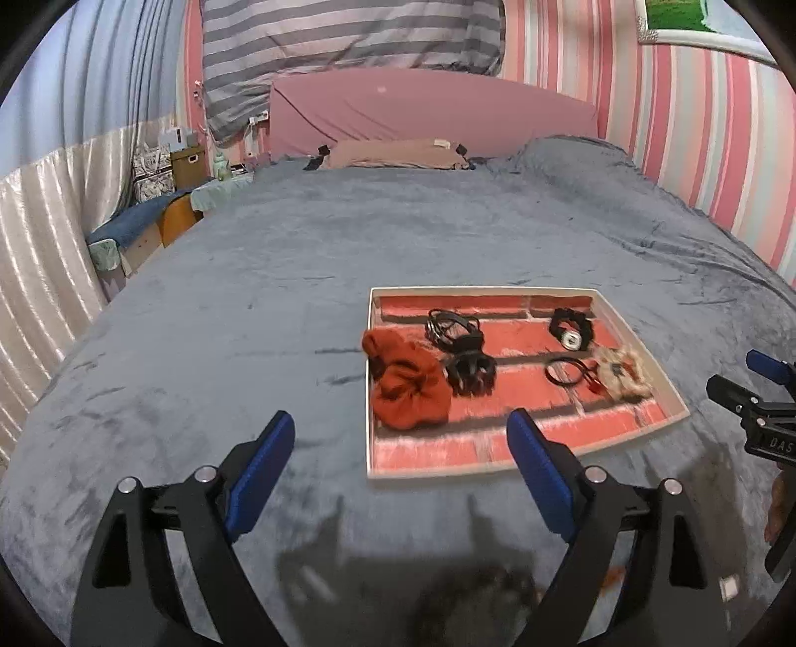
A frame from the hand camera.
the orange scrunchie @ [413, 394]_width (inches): 2.2
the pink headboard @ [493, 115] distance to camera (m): 1.352
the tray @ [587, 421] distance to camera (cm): 25.1
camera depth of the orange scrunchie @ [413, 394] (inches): 9.9
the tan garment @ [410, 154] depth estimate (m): 1.322
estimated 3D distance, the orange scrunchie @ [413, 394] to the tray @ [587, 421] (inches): 7.0
